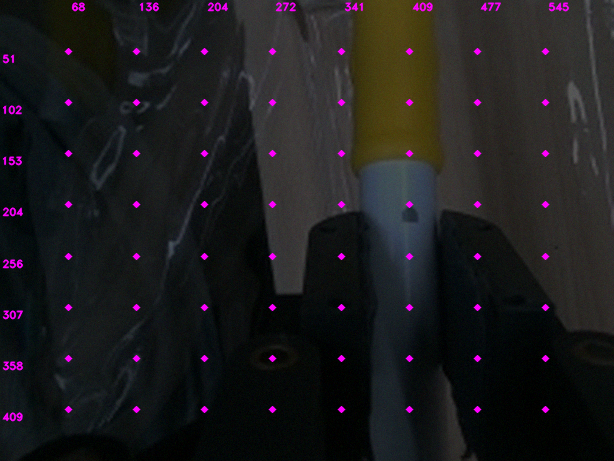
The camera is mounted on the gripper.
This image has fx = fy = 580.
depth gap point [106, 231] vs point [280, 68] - 2.0 in
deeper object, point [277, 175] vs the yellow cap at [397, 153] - point [277, 175]
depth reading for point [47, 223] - 10.3 in
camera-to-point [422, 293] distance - 3.9 in
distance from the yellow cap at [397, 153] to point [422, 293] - 1.0 in
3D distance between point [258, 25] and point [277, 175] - 2.3 in
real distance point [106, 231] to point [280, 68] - 4.5 in
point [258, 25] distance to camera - 8.8 in
